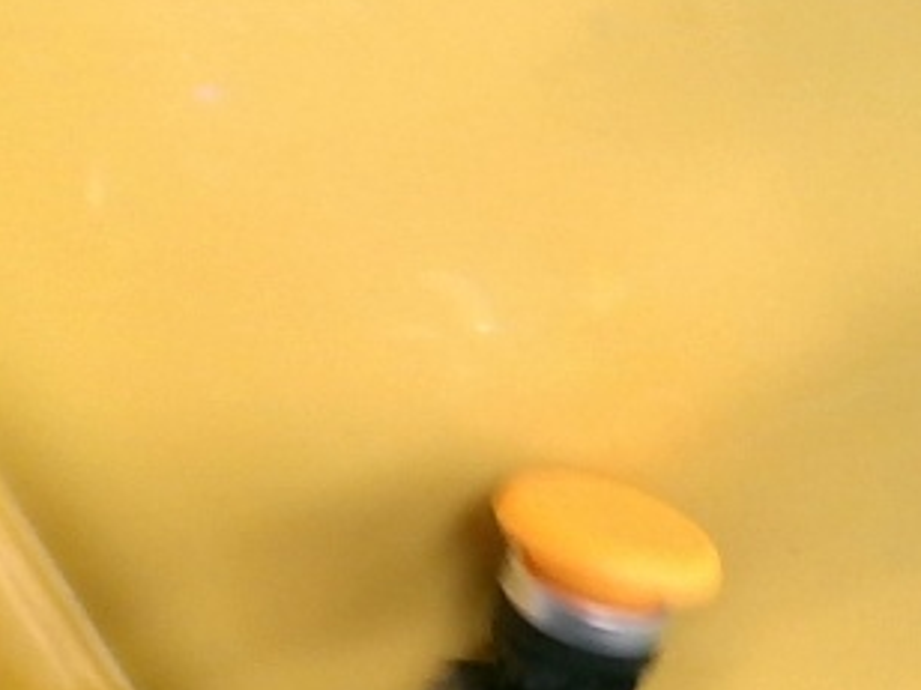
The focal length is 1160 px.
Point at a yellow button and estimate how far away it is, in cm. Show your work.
Pixel: (590, 536)
Edges: (494, 510), (718, 574)
Size in pixels = √((718 - 494)² + (574 - 510)²) = 233 px
Real size ≈ 3.8 cm
Depth = focal length · real size / size in pixels = 1160 · 3.8 / 233 = 18.9 cm
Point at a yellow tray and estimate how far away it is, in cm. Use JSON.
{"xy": [130, 132], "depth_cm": 18.5}
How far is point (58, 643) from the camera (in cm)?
19.7
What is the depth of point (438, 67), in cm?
18.8
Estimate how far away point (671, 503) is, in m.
0.216
